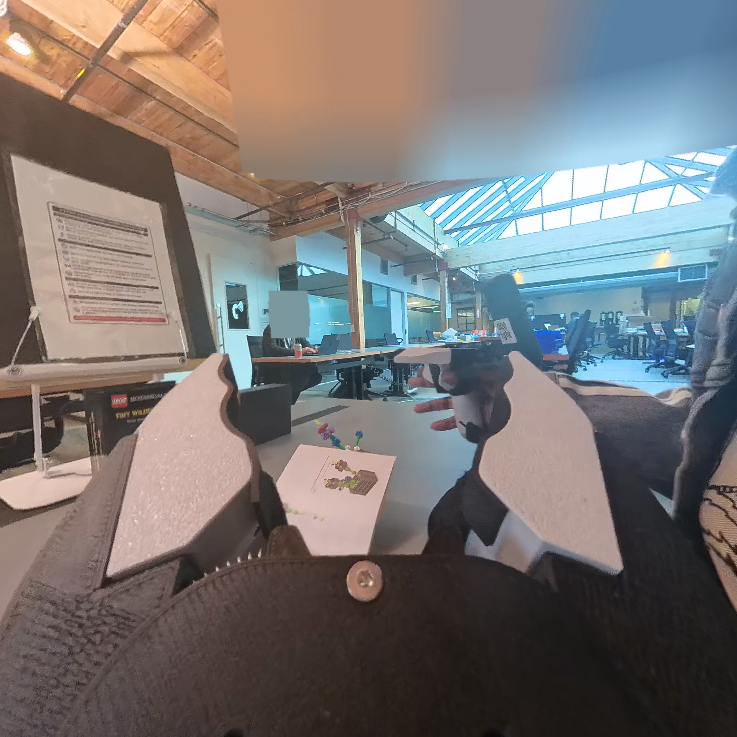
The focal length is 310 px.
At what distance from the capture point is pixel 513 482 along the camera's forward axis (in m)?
0.069

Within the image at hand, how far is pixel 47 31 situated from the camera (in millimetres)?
2492

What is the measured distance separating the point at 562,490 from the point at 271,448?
21.04 inches

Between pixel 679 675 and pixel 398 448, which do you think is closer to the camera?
pixel 679 675

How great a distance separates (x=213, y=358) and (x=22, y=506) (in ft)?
1.493

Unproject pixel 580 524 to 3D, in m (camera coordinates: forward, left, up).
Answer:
(0.061, -0.042, -0.031)

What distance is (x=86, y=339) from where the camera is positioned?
43.8cm

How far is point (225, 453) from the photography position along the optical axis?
0.076m

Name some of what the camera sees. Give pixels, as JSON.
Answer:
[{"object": "clear stand", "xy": [99, 275]}]

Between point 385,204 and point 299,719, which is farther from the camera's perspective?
point 385,204

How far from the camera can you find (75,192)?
467 millimetres

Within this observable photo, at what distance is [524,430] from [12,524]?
1.676ft

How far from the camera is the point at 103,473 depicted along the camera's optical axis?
7.2 centimetres

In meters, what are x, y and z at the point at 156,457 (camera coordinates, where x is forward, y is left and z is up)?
(0.075, 0.052, -0.022)

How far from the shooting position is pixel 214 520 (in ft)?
0.203

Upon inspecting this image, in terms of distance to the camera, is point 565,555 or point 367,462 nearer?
point 565,555

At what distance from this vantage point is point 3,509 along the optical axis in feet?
1.188
